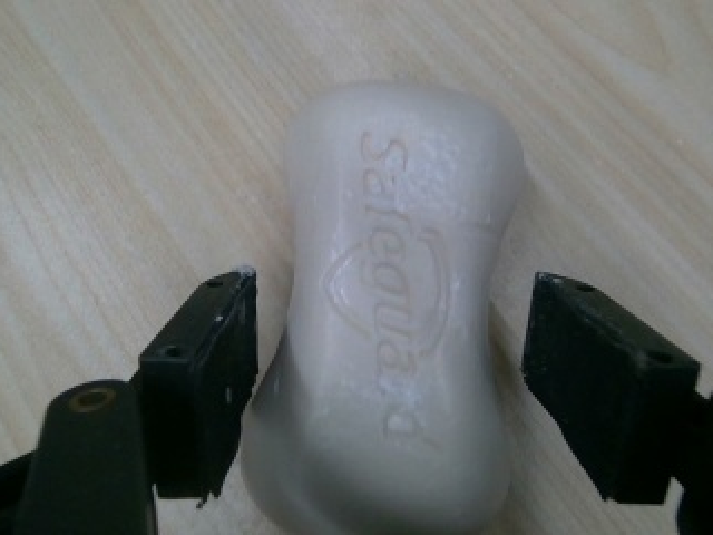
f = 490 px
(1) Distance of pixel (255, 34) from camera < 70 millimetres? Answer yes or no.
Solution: no
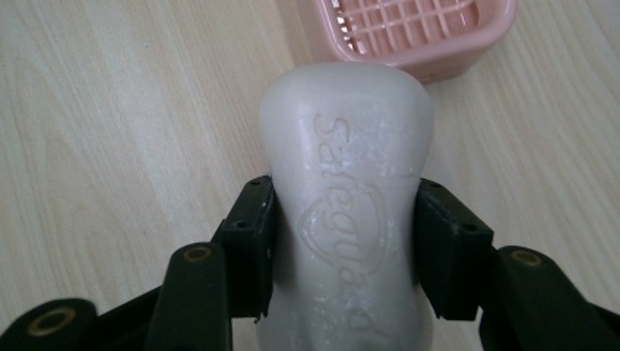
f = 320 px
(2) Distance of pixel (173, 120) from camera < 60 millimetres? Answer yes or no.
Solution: no
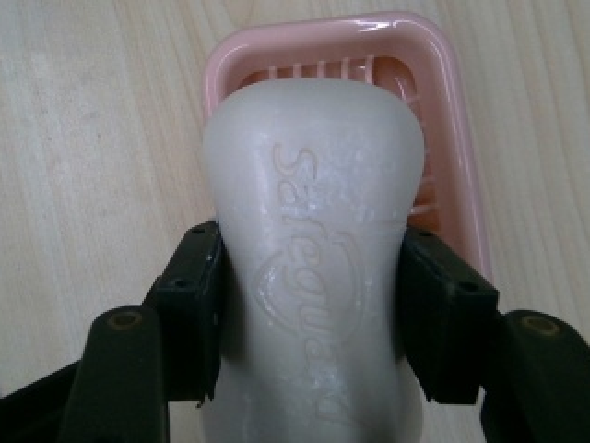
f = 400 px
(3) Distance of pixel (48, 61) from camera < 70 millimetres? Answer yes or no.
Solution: no
